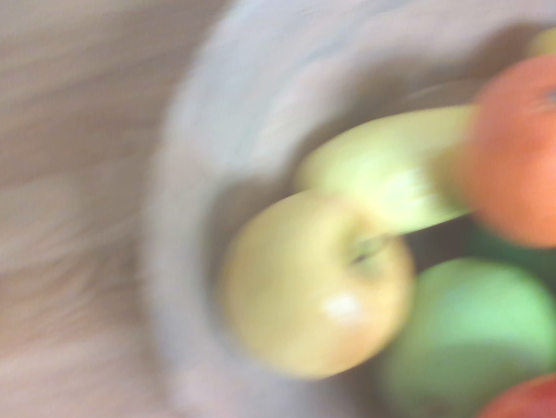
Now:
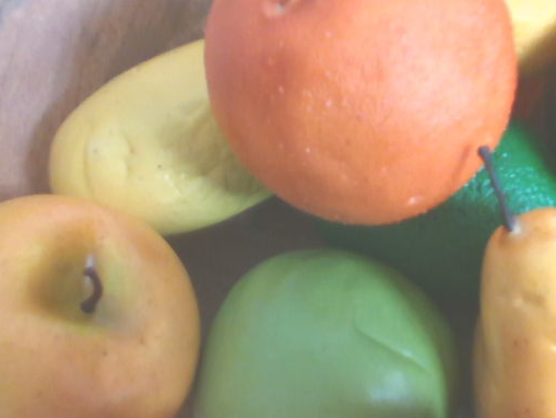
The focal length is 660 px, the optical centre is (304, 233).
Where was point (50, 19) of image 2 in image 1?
[327, 73]
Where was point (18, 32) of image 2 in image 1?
[304, 77]
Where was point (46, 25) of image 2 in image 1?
[324, 77]
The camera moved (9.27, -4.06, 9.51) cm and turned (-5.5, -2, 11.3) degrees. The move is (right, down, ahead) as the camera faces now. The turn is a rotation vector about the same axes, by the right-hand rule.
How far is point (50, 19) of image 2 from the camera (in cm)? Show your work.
In image 1: (327, 73)
Lens distortion: small
Without the rotation = (327, 73) rotated by (5.5, 2, -11.3) degrees = (312, 1)
Disparity in x = 312 - 50 = 262 px
Pixels from centre = 312 - 304 = 8 px
Depth = (focal length * move right - pixels from centre * move ahead) / disparity = (660 * 9.27 - 8 * 9.51) / 262 = (6118.2 - 76.08) / 262 = 6042.12 / 262 = 23.1 cm
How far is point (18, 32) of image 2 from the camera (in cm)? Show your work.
In image 1: (304, 77)
Lens distortion: small
Without the rotation = (304, 77) rotated by (5.5, 2, -11.3) degrees = (289, 10)
Disparity in x = 289 - 18 = 271 px
Pixels from centre = 289 - 304 = -15 px
Depth = (focal length * move right - pixels from centre * move ahead) / disparity = (660 * 9.27 - (-15) * 9.51) / 271 = (6118.2 - (-142.65)) / 271 = 6260.85 / 271 = 23.1 cm
